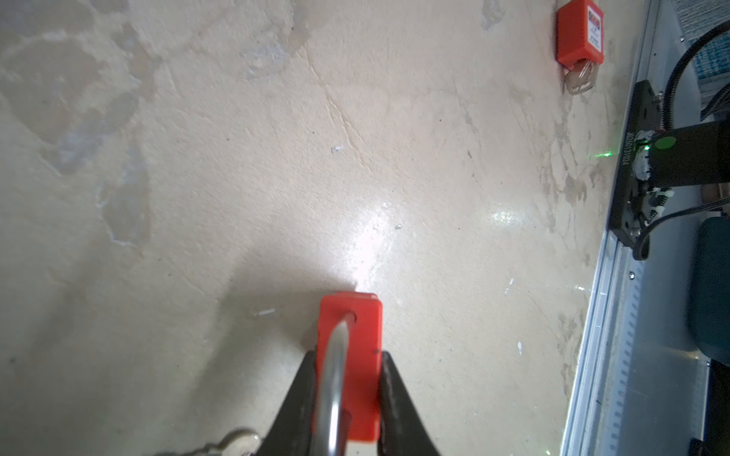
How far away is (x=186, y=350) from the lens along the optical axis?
97mm

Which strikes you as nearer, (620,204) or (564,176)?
(564,176)

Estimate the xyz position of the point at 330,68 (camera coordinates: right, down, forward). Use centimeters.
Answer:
(-0.9, -7.0, 12.5)

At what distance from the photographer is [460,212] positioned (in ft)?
0.560

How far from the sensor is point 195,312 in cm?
9.9

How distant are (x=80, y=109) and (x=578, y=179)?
1.173 ft

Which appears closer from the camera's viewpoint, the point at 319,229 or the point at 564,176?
the point at 319,229

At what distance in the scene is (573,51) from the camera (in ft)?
0.724

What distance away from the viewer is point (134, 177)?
9.0cm

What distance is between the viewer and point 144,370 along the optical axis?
91 mm

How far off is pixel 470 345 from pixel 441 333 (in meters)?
0.032

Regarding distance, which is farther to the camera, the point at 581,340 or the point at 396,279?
the point at 581,340

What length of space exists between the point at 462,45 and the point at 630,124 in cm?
30.6

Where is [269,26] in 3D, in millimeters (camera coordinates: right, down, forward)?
(-35, -79, 112)

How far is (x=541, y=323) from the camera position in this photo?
0.721 feet

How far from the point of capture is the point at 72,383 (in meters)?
0.083

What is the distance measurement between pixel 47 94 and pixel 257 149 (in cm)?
6.3
